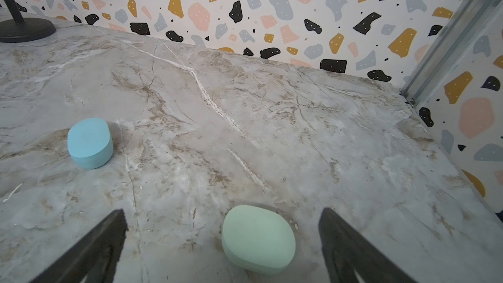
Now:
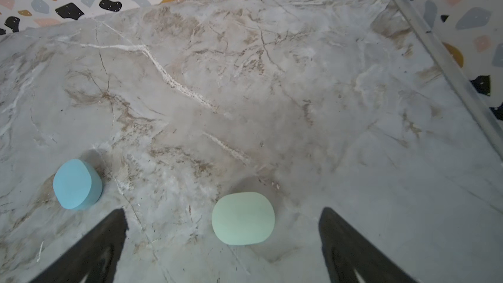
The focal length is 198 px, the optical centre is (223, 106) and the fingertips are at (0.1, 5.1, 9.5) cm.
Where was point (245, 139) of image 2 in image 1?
[269, 169]
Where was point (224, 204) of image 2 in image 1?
[240, 212]
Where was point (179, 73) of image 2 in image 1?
[217, 97]
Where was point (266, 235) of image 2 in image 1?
[282, 264]
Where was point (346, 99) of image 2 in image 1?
[373, 173]
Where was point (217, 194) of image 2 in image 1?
[228, 209]
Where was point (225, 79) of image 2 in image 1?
[258, 116]
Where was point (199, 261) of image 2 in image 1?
[189, 274]
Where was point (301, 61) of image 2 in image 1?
[331, 128]
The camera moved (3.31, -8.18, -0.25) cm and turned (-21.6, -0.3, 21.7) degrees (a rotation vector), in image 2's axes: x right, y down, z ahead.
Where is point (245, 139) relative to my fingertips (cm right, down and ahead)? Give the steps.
Match in image 1: (269, 169)
Lens distortion: small
Corrected for the turn = (269, 169) rotated by (21.6, 0.3, -21.7) degrees = (274, 73)
Disparity in y = 73 - 139 = -66 px
Pixels from centre = 73 - 106 = -33 px
Depth = (focal length * move down - pixels from centre * move ahead) / disparity = (198 * (-8.18) - (-33) * (-0.25)) / (-66) = (-1619.64 - 8.25) / (-66) = -1627.89 / (-66) = 24.7 cm
Right of the camera ~ 2.8 cm
Down from the camera ~ 3.8 cm
From the fingertips = (right, down, depth) - fingertips = (2.8, 3.8, 24.7) - (0.1, 5.1, 9.5) = (2.7, -1.3, 15.2) cm
If I closed now, would that point be between the fingertips? no
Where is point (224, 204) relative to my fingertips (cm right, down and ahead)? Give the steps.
Match in image 1: (240, 212)
Lens distortion: small
Corrected for the turn = (240, 212) rotated by (21.6, 0.3, -21.7) degrees = (260, 118)
Disparity in y = 118 - 204 = -86 px
Pixels from centre = 118 - 106 = 12 px
Depth = (focal length * move down - pixels from centre * move ahead) / disparity = (198 * (-8.18) - 12 * (-0.25)) / (-86) = (-1619.64 - (-3)) / (-86) = -1616.64 / (-86) = 18.8 cm
Right of the camera ~ 0.1 cm
Down from the camera ~ 8.6 cm
From the fingertips = (right, down, depth) - fingertips = (0.1, 8.6, 18.8) - (0.1, 5.1, 9.5) = (0.0, 3.5, 9.3) cm
If I closed now, would that point be between the fingertips? no
